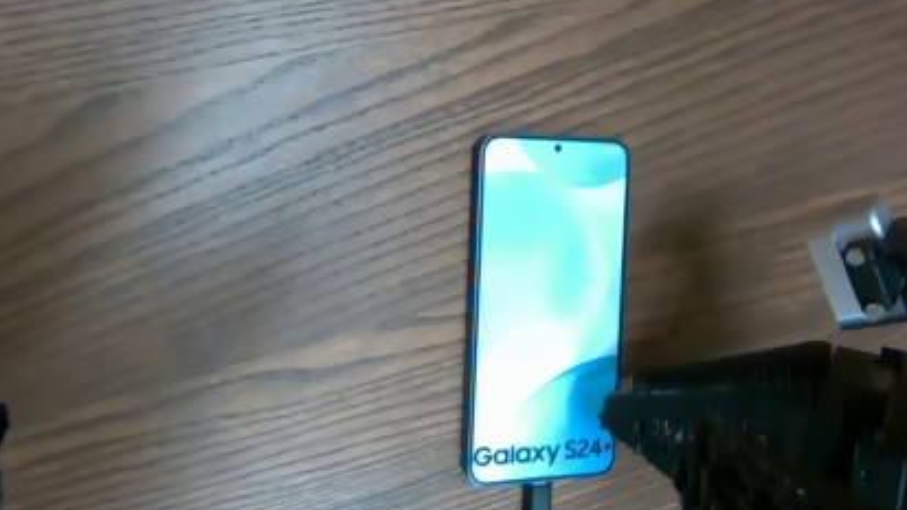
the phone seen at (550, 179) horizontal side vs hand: right
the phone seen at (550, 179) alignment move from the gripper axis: 3.5 inches to the right / 2.4 inches down
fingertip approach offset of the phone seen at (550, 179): 8.7 inches
